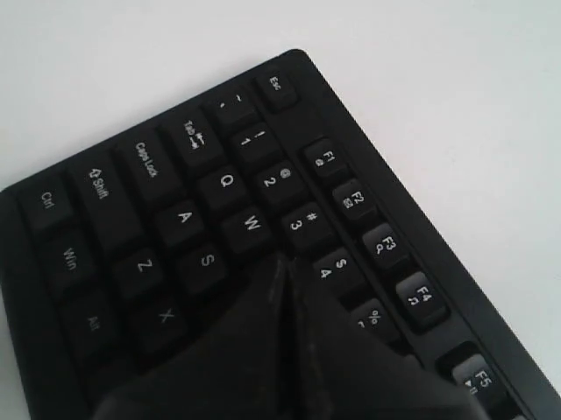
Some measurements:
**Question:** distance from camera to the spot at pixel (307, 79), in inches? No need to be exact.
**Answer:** Approximately 7 inches

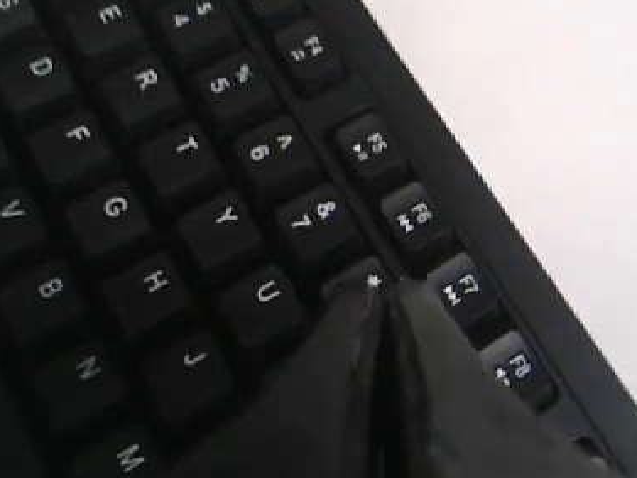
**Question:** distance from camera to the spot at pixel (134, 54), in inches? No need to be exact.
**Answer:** Approximately 8 inches

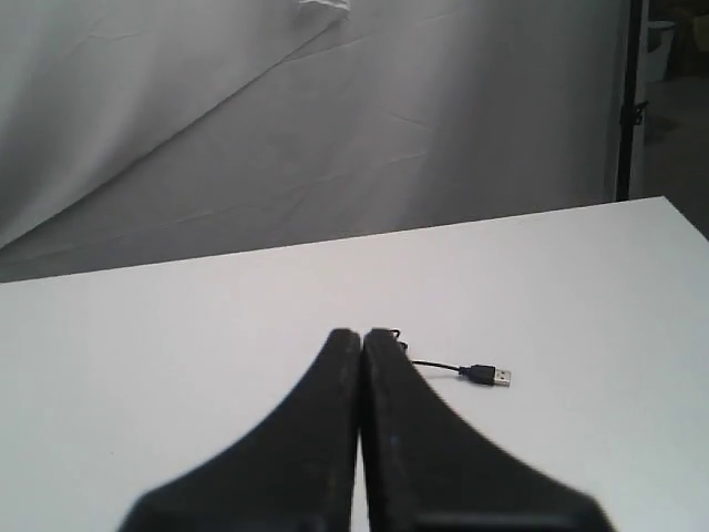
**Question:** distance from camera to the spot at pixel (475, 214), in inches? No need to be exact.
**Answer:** Approximately 40 inches

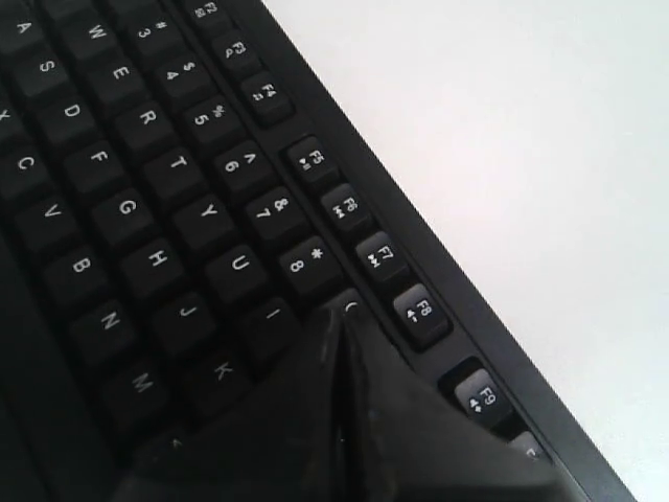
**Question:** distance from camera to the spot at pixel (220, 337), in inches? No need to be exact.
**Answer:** Approximately 6 inches

